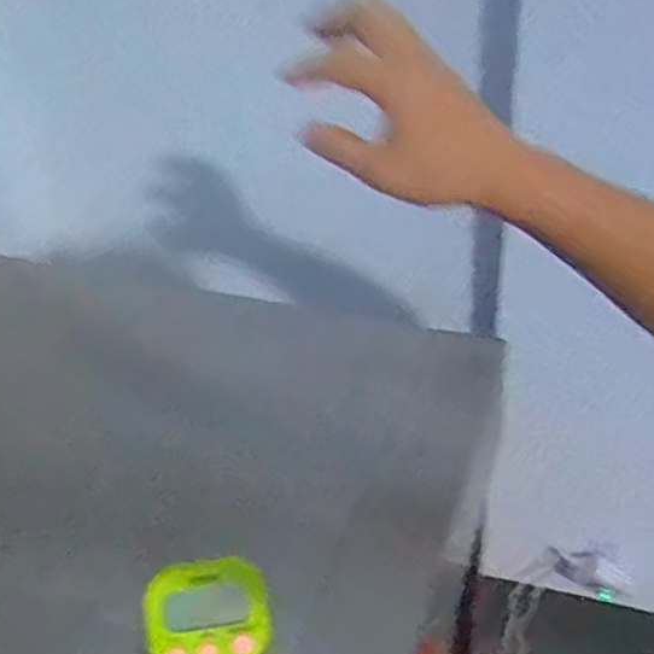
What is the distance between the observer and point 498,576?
1.458 metres

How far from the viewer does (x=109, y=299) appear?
0.981m

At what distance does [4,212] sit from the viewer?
93.8cm

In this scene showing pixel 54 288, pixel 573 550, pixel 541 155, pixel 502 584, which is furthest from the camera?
pixel 502 584

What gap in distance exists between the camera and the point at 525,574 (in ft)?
4.685

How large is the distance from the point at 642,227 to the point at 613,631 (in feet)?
4.332

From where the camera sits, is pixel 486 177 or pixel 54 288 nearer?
pixel 486 177

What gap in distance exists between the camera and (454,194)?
18.55 inches

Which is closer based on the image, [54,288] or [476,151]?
[476,151]

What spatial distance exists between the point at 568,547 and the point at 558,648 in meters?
0.335

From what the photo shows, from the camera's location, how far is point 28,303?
37.74 inches

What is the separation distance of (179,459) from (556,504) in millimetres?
668

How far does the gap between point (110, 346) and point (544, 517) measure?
0.799 meters

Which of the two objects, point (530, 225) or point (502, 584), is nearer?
point (530, 225)

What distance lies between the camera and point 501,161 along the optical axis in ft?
1.468

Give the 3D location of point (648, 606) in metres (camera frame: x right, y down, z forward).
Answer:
(0.593, 0.515, 1.361)

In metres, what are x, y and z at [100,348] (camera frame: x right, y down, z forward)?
(-0.316, 0.029, 1.031)

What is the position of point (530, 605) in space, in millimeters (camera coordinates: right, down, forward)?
(418, 572, 1519)

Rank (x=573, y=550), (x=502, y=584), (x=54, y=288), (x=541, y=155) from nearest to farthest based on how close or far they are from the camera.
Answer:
(x=541, y=155), (x=54, y=288), (x=573, y=550), (x=502, y=584)

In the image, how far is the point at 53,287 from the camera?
95.5 cm

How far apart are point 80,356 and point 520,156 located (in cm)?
74.4

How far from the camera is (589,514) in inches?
49.45

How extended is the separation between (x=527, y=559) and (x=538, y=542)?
6.8cm
